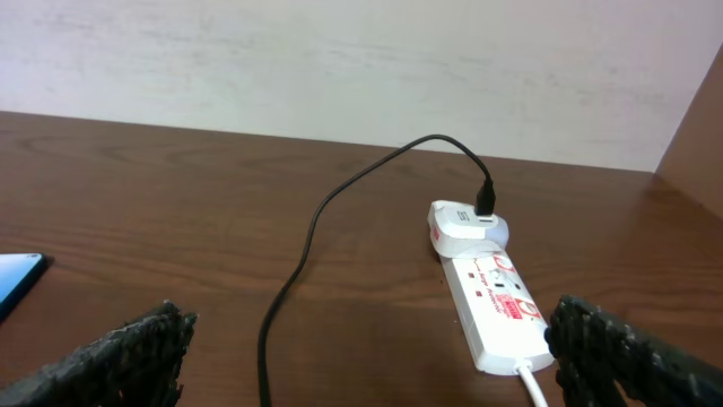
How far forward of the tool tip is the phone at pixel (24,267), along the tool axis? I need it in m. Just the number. 0.178
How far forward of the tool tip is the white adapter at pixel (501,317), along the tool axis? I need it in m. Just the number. 0.153
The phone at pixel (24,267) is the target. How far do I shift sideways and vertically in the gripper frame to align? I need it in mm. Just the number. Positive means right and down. -278, 103
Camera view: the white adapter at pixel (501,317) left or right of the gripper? right
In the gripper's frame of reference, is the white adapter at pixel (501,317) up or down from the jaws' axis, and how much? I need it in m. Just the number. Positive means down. 0.130
